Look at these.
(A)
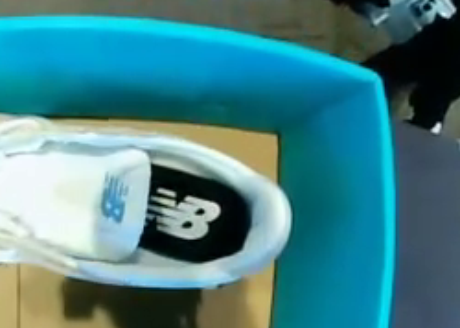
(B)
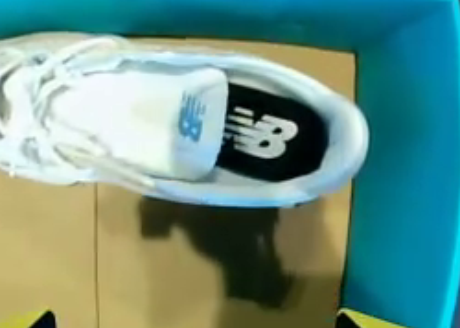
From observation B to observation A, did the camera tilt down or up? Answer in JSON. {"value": "up"}
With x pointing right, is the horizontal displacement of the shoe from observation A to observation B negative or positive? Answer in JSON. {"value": "positive"}
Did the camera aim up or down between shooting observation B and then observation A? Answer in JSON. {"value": "up"}
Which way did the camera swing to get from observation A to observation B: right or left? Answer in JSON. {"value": "left"}
